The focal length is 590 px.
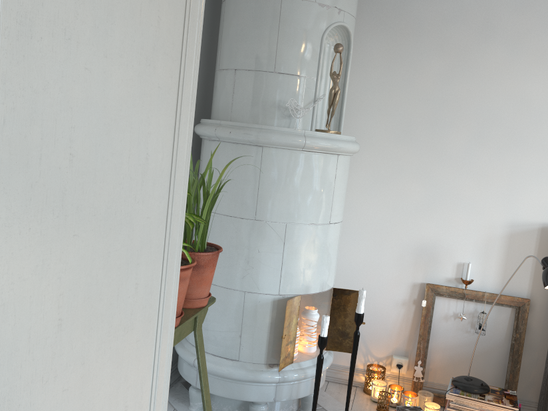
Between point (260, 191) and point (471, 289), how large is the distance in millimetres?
1338

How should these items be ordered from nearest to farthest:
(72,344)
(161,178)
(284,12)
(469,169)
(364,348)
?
(72,344)
(161,178)
(284,12)
(469,169)
(364,348)

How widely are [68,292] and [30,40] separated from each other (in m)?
0.26

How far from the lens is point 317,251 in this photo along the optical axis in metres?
2.60

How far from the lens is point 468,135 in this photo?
3001 mm

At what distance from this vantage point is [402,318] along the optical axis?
10.4ft

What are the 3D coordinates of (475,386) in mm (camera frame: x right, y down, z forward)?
(946, 849, 2726)

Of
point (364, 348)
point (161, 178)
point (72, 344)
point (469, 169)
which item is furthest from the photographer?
point (364, 348)

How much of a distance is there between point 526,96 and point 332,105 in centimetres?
107

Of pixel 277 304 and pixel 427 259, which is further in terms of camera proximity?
pixel 427 259

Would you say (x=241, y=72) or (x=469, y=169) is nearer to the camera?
(x=241, y=72)

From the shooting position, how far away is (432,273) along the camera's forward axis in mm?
3103

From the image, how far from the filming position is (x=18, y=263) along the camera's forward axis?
554mm

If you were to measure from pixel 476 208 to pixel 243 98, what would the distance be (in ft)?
4.47

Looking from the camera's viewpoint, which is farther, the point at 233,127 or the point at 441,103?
the point at 441,103

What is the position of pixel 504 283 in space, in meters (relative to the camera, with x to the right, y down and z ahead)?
(1.20, 0.41, 3.02)

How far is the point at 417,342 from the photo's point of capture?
309cm

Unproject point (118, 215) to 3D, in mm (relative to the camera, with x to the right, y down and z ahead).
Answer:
(-189, 13, 726)

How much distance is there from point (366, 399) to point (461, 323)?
642mm

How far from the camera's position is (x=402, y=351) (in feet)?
10.4

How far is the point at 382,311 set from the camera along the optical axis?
3.18 metres

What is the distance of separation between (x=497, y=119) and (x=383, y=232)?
82cm

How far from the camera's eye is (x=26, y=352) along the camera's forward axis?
58 cm
